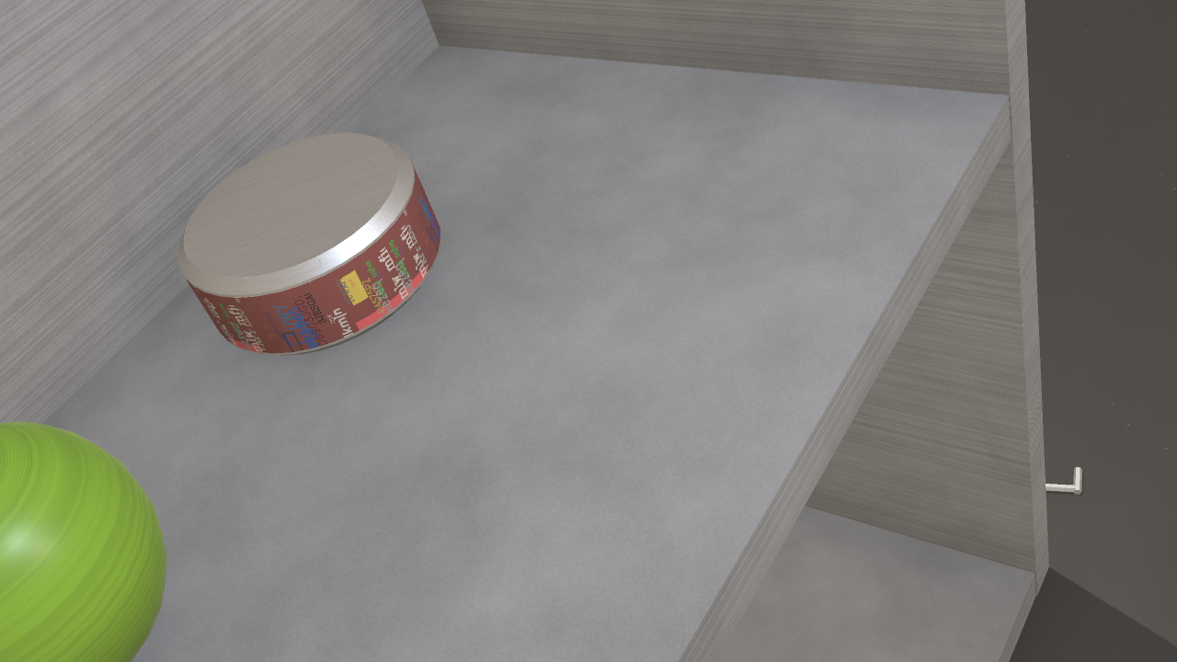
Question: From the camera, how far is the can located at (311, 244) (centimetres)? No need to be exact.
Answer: 40 cm

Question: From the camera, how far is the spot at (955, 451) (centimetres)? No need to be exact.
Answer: 56 cm

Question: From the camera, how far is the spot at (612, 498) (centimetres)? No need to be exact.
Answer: 33 cm

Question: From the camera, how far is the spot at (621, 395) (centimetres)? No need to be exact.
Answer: 36 cm

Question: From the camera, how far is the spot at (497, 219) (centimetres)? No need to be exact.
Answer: 44 cm

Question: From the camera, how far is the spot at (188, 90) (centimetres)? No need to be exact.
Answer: 45 cm

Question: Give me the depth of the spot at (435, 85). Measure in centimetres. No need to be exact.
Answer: 53 cm

